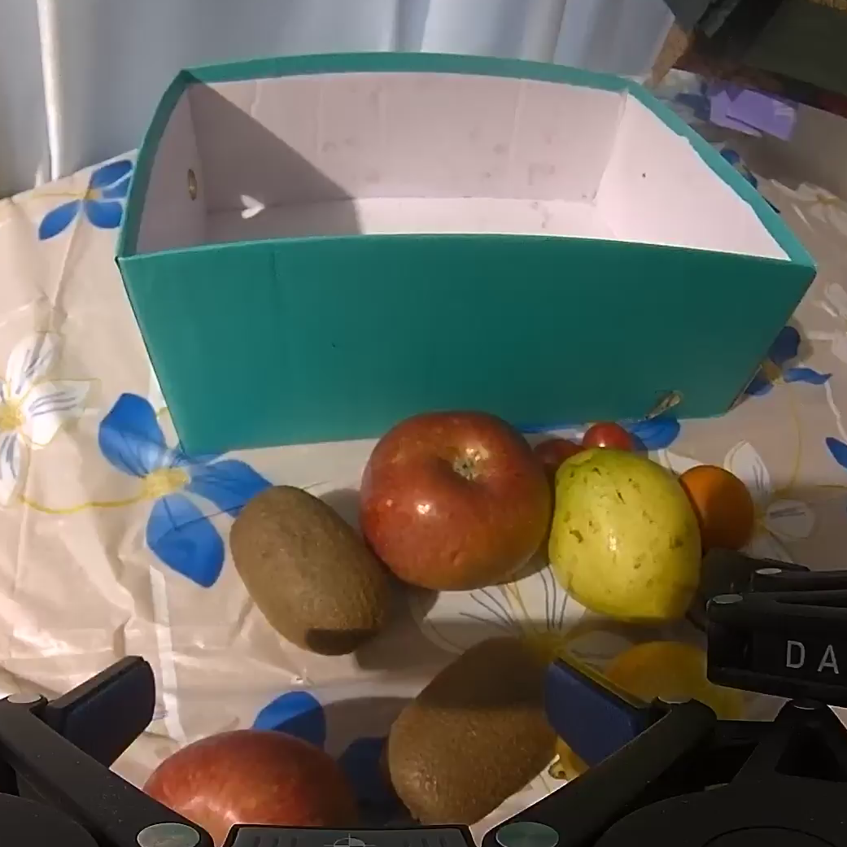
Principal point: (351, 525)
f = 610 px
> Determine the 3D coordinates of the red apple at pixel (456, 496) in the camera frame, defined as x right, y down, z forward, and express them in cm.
[3.6, -0.6, 19.4]
